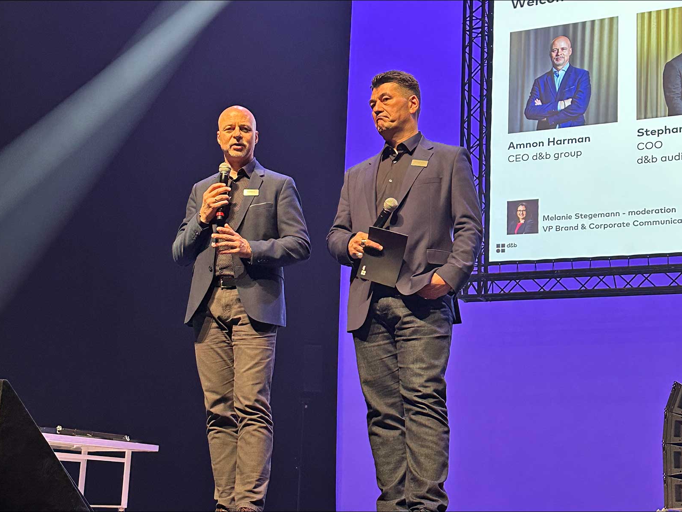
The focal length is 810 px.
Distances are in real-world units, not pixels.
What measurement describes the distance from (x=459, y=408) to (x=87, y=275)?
8.00ft

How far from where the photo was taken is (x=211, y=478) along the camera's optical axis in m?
4.63

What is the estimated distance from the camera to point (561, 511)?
4.72 meters

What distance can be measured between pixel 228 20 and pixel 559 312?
279 centimetres

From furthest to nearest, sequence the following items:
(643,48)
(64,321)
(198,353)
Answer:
1. (643,48)
2. (64,321)
3. (198,353)

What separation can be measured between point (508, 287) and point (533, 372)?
55cm

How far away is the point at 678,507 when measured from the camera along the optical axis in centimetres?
332

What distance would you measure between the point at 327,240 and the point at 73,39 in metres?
2.23

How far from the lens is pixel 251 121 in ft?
10.0

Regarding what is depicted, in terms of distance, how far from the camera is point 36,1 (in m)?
4.23

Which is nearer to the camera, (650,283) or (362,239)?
(362,239)

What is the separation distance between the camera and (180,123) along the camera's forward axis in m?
4.80

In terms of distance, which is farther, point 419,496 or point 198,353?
point 198,353

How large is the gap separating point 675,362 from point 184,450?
2.85 metres

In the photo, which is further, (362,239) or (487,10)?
(487,10)

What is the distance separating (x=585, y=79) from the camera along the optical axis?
5012 millimetres

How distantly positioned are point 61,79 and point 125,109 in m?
0.39

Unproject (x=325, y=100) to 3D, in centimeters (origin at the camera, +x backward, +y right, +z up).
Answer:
(-571, -11, 109)

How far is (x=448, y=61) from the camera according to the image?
18.4 ft

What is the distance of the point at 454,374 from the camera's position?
524 cm

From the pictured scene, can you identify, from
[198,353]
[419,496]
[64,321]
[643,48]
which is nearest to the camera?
[419,496]

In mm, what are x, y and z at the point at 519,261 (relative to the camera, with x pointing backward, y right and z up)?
(-4894, 1085, -35)

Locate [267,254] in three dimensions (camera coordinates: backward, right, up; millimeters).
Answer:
(-2891, -262, 5)
